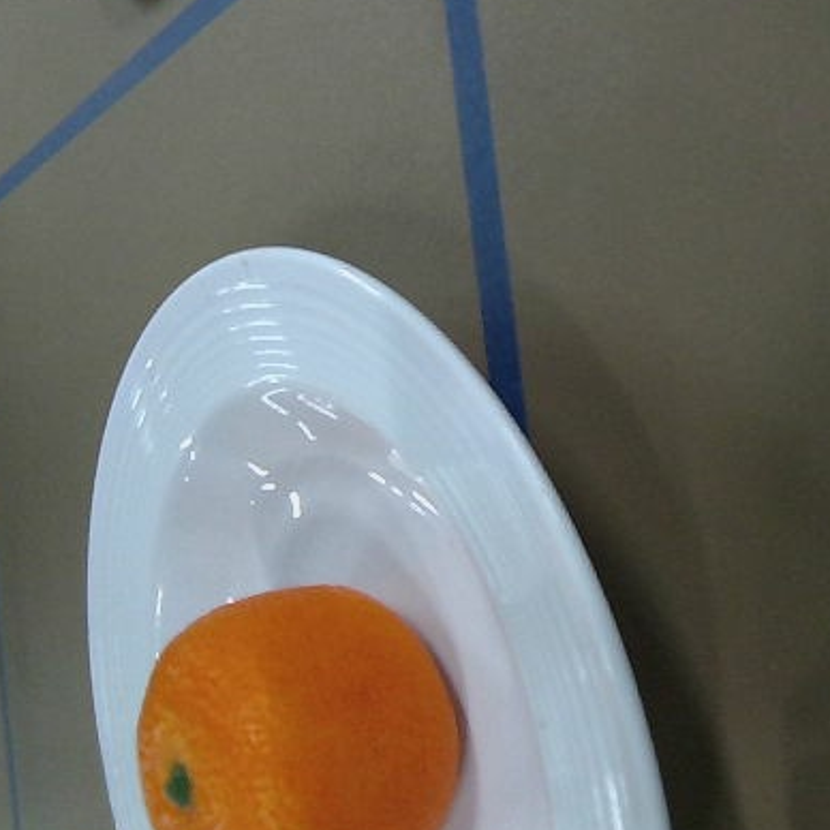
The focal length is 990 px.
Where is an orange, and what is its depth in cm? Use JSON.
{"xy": [300, 747], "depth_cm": 18.3}
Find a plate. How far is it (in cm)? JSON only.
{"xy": [300, 437], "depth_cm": 23.3}
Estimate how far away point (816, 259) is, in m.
0.156
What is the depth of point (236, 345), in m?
0.231
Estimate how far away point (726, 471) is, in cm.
17.2
